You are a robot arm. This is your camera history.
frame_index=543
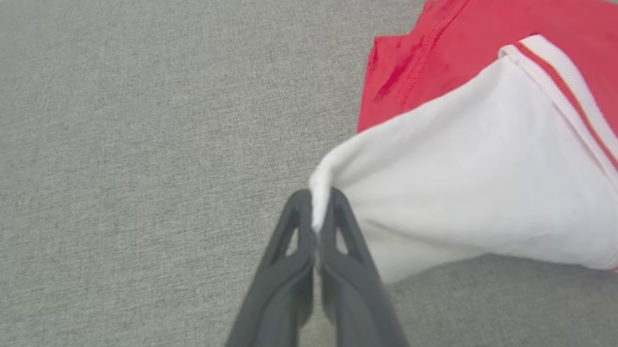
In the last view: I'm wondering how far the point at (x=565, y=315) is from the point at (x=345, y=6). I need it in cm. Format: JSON {"answer_cm": 22.6}
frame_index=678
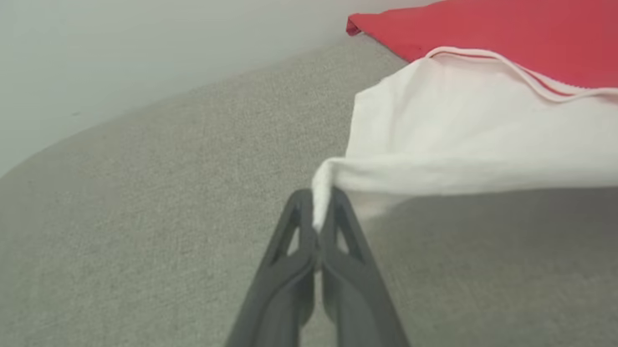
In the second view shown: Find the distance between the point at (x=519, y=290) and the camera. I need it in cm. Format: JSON {"answer_cm": 14.9}
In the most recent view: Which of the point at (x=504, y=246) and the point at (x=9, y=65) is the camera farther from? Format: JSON {"answer": "point at (x=9, y=65)"}
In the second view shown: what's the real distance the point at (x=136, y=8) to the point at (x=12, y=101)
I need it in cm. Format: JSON {"answer_cm": 19.9}
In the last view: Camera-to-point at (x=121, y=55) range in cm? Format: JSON {"answer_cm": 47.2}
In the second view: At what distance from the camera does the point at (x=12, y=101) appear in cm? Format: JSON {"answer_cm": 49.5}
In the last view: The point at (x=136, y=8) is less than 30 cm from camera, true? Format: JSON {"answer": false}
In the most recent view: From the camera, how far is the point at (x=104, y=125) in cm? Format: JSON {"answer_cm": 36.0}
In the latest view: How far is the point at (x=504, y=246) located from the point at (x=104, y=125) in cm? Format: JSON {"answer_cm": 33.2}
